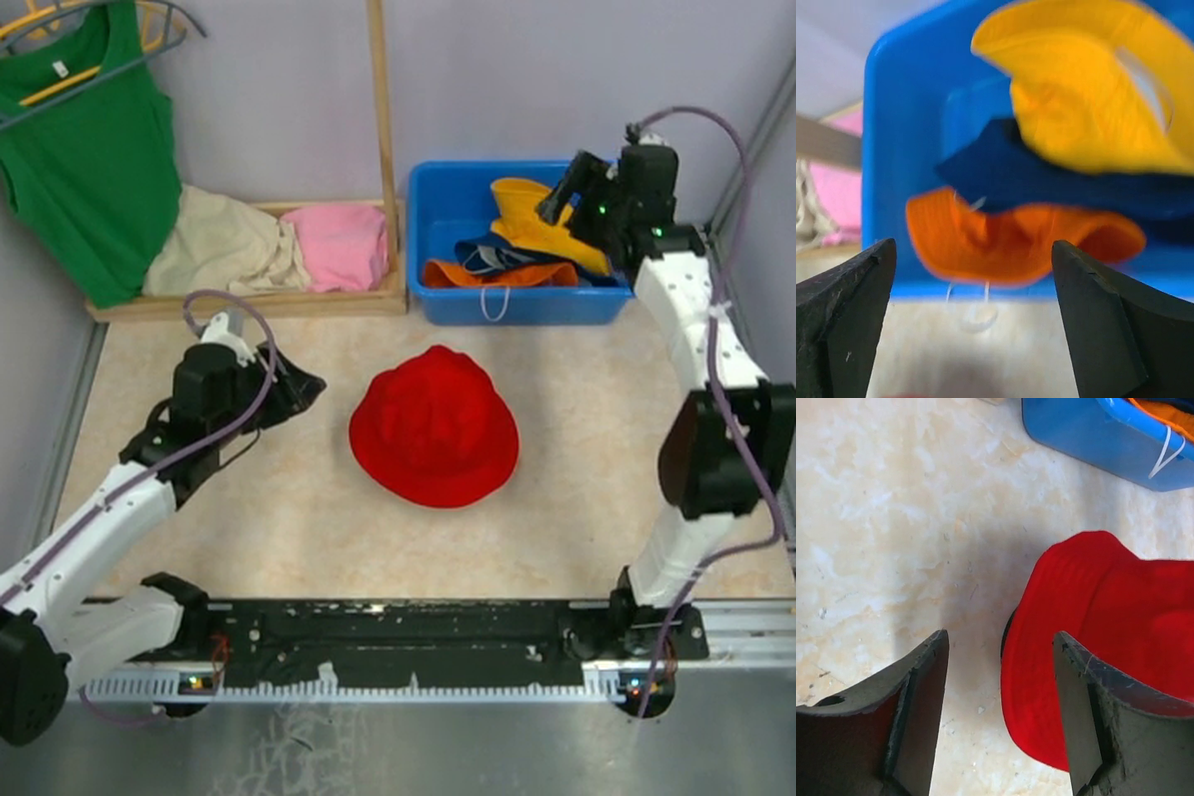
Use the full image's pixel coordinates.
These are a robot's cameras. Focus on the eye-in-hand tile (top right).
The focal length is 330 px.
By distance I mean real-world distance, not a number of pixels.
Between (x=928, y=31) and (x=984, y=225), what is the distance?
23.1 centimetres

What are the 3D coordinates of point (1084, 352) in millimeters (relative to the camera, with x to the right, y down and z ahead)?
(29, 50, 106)

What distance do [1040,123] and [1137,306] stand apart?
27.8 centimetres

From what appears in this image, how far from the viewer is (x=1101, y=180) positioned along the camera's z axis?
28.9 cm

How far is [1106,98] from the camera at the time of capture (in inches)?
10.89

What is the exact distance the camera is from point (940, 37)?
37.7cm

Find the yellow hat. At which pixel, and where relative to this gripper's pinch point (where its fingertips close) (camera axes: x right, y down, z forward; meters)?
(1108, 92), offset (0.104, -0.110, 0.125)

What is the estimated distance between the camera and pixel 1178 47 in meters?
0.333

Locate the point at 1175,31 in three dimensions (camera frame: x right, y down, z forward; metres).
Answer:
(0.184, -0.171, 0.336)

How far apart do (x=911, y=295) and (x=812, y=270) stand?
1.252ft

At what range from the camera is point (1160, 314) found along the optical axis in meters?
0.067

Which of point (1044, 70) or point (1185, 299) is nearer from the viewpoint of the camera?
point (1185, 299)

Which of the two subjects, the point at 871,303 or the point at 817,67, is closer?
the point at 871,303

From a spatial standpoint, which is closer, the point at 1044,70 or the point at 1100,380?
the point at 1100,380

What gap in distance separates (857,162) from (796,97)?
0.212 metres

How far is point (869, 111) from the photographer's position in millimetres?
380

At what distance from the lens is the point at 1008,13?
326 millimetres

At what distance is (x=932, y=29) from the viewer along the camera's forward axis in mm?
365
